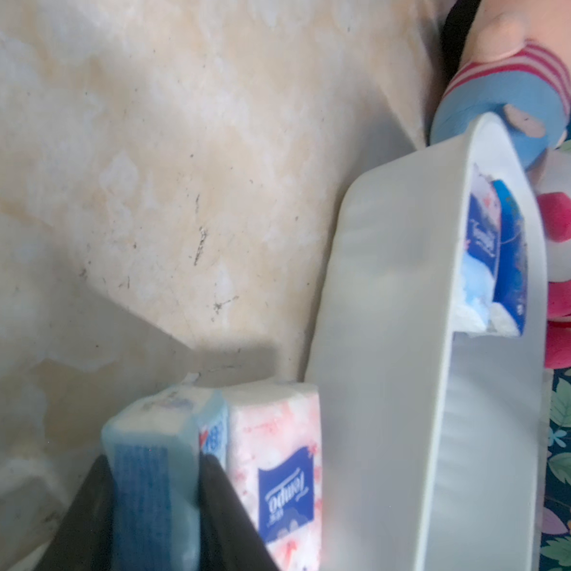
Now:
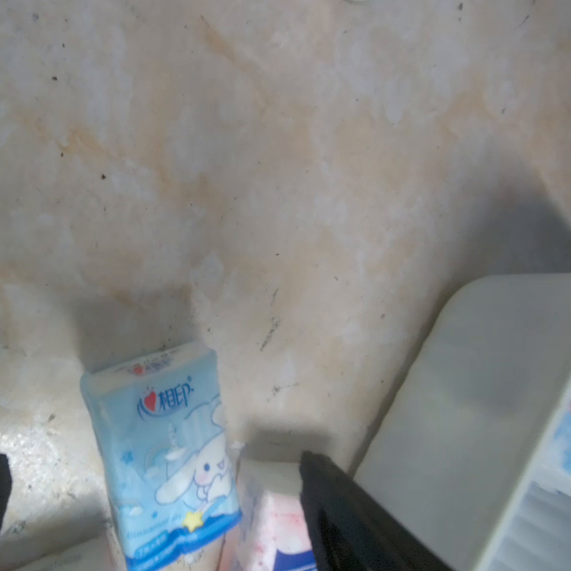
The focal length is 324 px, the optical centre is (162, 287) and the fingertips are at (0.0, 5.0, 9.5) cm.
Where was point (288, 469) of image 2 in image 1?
[248, 386]
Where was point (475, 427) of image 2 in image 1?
[399, 288]
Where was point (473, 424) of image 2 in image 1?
[395, 289]
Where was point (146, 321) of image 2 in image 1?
[54, 240]
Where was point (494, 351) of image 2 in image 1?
[395, 220]
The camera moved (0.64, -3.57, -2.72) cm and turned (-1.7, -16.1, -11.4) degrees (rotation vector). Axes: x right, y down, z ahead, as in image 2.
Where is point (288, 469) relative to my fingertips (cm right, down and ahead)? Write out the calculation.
Same point in image 1: (248, 386)
Lens distortion: small, but non-square pixels can throw off triangulation
Depth ≈ 15.8 cm
Right of the camera ≈ 6.2 cm
Down from the camera ≈ 8.3 cm
Offset = (right, down, depth) - fingertips = (6.2, 8.3, 15.8) - (0.0, 5.0, 9.5) = (6.2, 3.3, 6.3) cm
Between the fingers? no
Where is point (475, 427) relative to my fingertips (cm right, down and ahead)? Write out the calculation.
Same point in image 1: (399, 288)
Lens distortion: small
Without the rotation = (399, 288) rotated by (1.7, 16.1, 11.4) degrees = (573, 350)
Parallax in x = 573 - 475 = 98 px
Pixels from centre = 573 - 162 = 411 px
Depth = (focal length * move right - pixels from centre * move ahead) / parallax = (324 * 0.64 - 411 * (-2.72)) / 98 = (207.36 - (-1117.92)) / 98 = 1325.28 / 98 = 13.5 cm
Right of the camera ≈ 13.1 cm
Down from the camera ≈ 5.5 cm
Offset = (right, down, depth) - fingertips = (13.1, 5.5, 13.5) - (0.0, 5.0, 9.5) = (13.1, 0.5, 4.0) cm
Between the fingers? no
